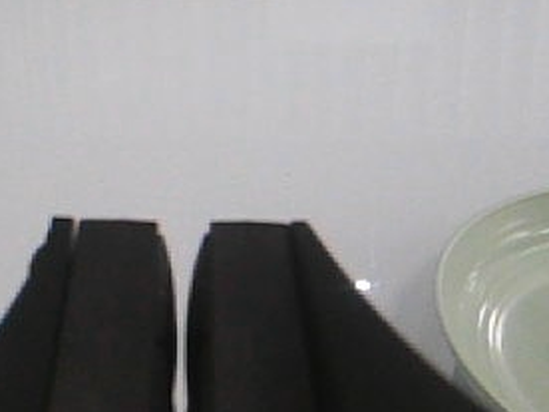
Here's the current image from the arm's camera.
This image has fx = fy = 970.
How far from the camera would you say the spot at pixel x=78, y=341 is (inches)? I'd say 3.5 in.
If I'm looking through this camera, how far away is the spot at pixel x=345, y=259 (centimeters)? About 45.9 cm from the camera.
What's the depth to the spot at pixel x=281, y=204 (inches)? It's roughly 19.7 in from the lens.
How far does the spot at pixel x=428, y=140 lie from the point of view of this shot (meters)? That's 0.564 m.
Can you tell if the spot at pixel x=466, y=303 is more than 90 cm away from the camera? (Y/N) N
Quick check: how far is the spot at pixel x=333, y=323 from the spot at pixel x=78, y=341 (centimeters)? It comes to 2.3 cm.
